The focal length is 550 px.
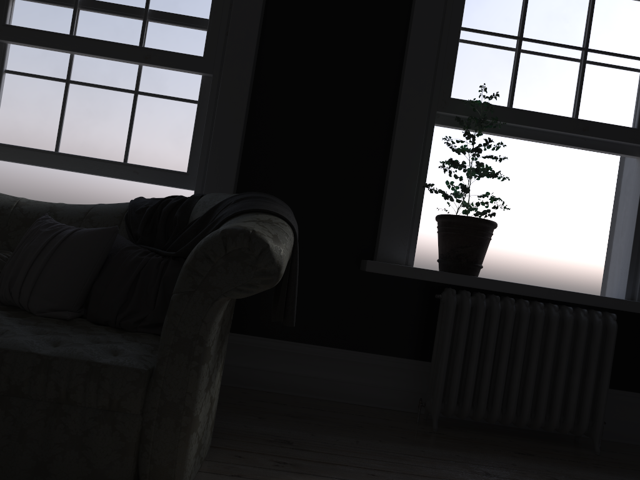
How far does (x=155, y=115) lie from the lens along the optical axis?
11.4 feet

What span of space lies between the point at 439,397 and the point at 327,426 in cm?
69

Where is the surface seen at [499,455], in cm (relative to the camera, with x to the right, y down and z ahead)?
(94, 107, 291)

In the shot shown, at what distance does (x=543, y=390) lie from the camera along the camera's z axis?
3207 mm

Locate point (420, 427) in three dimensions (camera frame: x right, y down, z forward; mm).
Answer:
(582, 1019, 3195)

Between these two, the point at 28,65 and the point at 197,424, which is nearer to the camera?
the point at 197,424

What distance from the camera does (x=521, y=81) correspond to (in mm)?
3519

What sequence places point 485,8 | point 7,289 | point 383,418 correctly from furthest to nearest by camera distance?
1. point 485,8
2. point 383,418
3. point 7,289

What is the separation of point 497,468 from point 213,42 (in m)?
2.89

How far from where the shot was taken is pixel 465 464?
268cm

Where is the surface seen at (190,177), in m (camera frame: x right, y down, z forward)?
(-0.81, -0.46, 3.46)

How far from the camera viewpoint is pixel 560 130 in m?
3.50

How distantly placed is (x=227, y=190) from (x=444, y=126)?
144 centimetres

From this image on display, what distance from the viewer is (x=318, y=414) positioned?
10.3ft

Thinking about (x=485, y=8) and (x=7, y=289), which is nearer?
(x=7, y=289)

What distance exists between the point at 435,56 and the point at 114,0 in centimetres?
202

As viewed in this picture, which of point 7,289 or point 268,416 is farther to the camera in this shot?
point 268,416

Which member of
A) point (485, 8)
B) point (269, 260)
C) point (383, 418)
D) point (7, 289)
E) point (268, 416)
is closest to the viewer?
point (269, 260)

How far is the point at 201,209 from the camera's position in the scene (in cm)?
266

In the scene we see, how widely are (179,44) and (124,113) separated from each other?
549mm

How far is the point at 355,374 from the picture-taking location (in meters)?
3.52

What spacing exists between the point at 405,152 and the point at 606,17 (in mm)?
1579

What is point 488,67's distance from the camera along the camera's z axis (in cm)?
351
